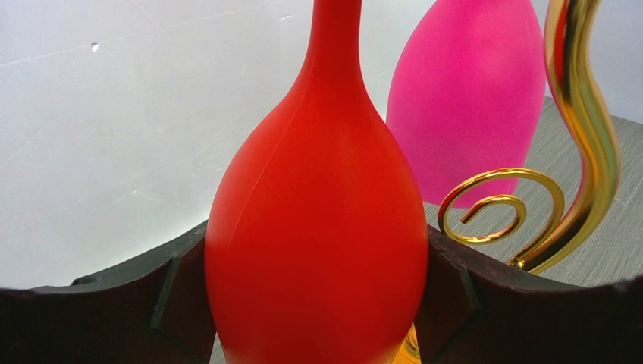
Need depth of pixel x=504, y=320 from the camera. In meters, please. 0.063 m
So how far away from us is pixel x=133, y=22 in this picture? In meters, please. 0.283 m
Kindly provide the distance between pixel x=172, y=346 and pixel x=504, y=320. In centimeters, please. 8.0 cm
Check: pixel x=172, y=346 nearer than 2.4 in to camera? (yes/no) no
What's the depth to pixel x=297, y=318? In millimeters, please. 82 mm
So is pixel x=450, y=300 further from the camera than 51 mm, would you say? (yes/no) yes
